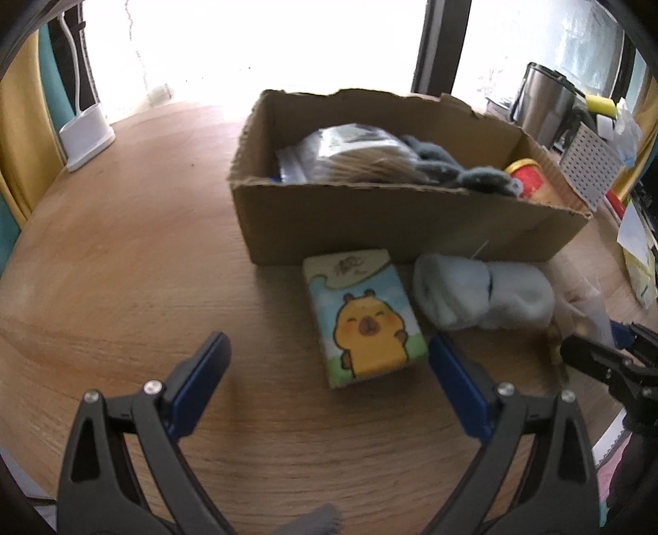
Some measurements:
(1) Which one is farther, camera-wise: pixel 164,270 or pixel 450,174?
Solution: pixel 164,270
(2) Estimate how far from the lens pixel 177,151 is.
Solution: Roughly 23.3 cm.
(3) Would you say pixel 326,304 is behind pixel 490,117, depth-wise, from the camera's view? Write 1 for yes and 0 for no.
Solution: 0
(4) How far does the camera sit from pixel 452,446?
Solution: 9.5 cm, roughly.
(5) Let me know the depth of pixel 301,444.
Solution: The depth is 9.8 cm.
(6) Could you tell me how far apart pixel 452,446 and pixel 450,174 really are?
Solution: I get 14.1 cm.
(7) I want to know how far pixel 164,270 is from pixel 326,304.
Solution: They're about 11.5 cm apart.
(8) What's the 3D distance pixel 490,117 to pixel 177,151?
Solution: 33.4 cm or so.
